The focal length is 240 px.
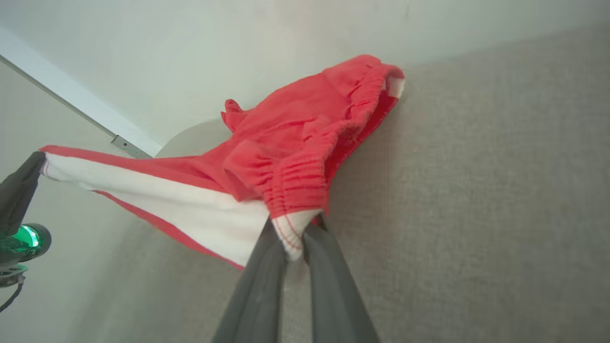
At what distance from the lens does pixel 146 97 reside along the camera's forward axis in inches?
27.90

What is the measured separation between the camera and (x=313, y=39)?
1.294 ft

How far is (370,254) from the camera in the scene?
156 mm

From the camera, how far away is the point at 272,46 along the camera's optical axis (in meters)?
0.433

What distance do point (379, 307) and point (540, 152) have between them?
0.464 ft

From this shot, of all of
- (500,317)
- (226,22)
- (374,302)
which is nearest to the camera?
(500,317)

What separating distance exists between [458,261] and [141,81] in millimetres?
835

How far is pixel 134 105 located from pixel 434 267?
0.950m

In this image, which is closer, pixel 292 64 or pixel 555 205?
pixel 555 205

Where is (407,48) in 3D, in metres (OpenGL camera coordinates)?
(0.155, 0.215, -0.350)

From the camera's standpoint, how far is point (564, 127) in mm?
145

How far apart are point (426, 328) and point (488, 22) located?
0.377m

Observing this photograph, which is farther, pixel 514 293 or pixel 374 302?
pixel 374 302

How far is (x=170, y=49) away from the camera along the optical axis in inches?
20.78

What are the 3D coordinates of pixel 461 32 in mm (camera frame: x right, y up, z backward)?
(213, 214, -309)

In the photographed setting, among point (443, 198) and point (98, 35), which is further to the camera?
point (98, 35)

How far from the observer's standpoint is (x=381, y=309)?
13.3 centimetres

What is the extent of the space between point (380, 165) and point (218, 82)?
1.636 feet

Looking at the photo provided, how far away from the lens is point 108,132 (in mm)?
981

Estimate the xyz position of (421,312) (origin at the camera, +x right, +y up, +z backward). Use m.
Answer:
(0.062, -0.065, -0.123)

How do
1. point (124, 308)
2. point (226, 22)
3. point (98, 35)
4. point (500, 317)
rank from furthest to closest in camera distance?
point (98, 35) → point (226, 22) → point (124, 308) → point (500, 317)

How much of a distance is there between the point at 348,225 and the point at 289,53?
38.1 centimetres

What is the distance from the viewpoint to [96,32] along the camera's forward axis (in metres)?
0.568
